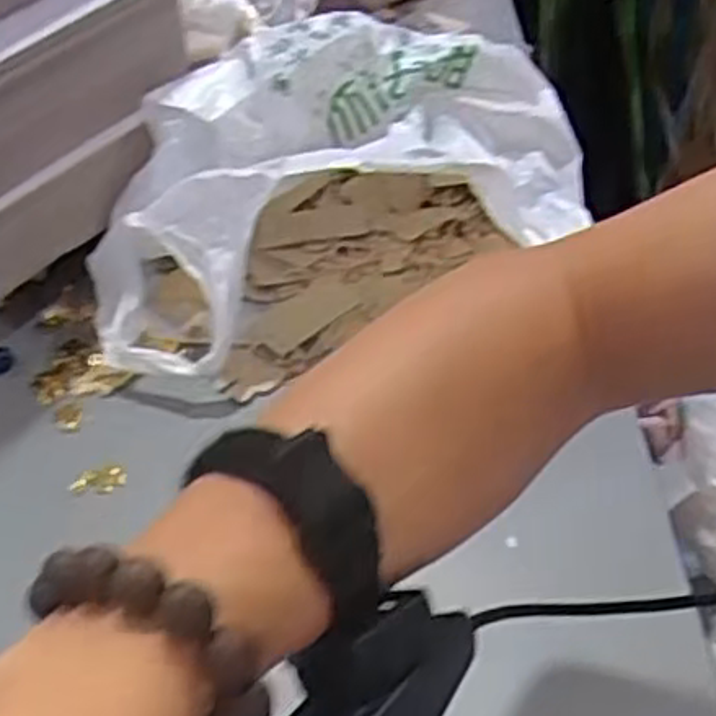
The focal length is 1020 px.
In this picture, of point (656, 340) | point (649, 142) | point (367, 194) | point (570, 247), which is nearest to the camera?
point (656, 340)

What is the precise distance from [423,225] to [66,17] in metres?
0.262

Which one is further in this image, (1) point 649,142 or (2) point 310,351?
(1) point 649,142

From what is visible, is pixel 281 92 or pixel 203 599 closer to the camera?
pixel 203 599

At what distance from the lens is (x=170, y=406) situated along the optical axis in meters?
0.603

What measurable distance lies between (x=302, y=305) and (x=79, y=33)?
0.714 feet

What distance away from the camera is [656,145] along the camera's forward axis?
127.4cm

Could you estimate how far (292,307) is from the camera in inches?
25.65

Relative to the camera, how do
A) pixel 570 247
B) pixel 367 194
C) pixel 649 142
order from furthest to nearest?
pixel 649 142, pixel 367 194, pixel 570 247

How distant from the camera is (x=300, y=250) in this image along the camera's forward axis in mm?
678

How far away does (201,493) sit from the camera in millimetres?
288

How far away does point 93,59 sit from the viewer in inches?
25.03

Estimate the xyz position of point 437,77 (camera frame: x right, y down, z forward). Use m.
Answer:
(0.052, -0.182, 0.660)

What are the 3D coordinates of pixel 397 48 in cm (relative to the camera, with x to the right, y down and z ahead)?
(2.5, -20.1, 65.8)

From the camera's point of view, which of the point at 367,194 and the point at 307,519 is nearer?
the point at 307,519

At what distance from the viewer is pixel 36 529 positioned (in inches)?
24.66

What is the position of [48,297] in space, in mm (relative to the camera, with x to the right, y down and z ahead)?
(-208, -40, 672)

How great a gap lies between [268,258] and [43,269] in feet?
0.488

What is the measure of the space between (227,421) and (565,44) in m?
0.905

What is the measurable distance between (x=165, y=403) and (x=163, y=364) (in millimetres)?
25

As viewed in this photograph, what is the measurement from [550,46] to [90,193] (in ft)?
2.661

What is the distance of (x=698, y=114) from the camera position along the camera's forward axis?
129.2 cm

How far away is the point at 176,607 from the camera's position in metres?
0.243
